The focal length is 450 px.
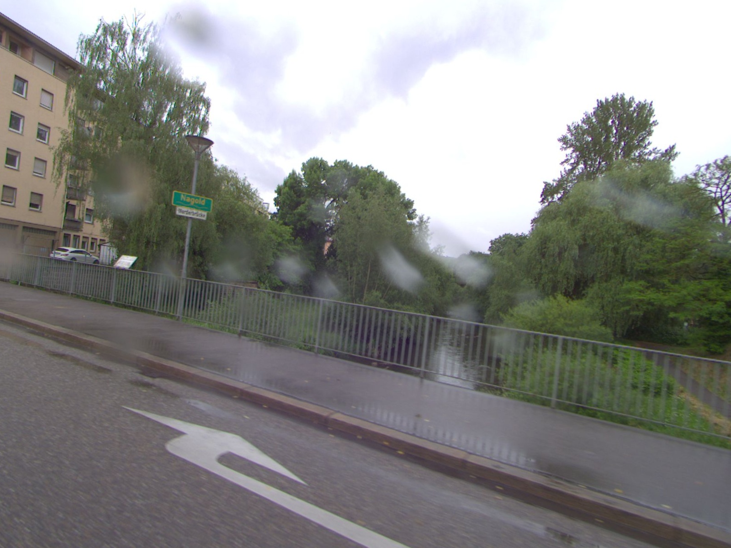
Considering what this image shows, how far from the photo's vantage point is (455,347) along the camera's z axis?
7.25m

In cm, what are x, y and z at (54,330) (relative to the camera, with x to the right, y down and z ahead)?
(-542, 95, 761)

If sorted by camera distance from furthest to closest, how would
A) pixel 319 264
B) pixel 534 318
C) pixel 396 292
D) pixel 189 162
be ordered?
pixel 319 264
pixel 396 292
pixel 189 162
pixel 534 318

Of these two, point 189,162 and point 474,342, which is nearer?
point 474,342

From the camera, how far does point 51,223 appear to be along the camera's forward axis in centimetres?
3973

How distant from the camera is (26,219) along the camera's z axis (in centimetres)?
3728

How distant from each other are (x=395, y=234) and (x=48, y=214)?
102 ft

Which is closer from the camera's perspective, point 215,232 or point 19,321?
point 19,321

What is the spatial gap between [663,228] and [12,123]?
2332 inches

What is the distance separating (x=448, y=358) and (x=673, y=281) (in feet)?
165

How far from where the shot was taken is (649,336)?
53604mm

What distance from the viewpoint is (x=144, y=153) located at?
28481mm

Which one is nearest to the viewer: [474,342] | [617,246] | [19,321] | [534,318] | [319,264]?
[474,342]

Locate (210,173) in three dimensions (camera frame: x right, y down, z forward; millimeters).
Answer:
(-12483, -7757, 35984)

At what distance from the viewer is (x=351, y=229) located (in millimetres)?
43180

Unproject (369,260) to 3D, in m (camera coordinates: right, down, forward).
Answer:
(0.38, -1.13, 42.04)

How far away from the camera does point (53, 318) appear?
8.69 metres

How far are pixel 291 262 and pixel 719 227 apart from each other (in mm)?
47242

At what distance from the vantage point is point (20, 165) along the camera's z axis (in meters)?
36.3

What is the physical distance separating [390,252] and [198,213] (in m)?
32.6

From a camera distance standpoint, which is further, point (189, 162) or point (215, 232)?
point (215, 232)

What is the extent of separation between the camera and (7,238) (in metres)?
35.9

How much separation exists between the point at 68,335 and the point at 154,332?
1.49 metres
